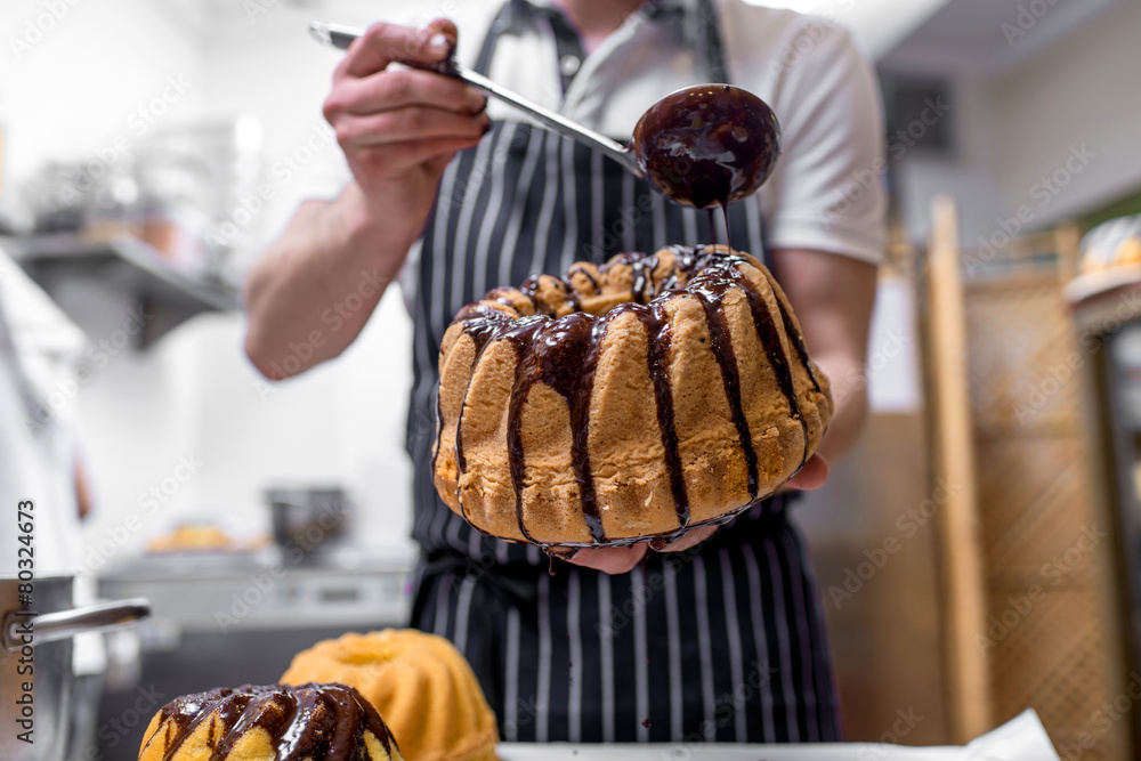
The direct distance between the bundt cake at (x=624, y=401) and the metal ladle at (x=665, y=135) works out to 0.2 metres.
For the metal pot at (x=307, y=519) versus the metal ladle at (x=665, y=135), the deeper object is the metal pot.
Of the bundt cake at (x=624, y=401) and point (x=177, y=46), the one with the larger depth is point (x=177, y=46).
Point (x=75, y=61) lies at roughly 2.4 metres from the camera.
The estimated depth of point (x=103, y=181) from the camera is 2.3 metres.
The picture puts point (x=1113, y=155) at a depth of 2.7 metres.
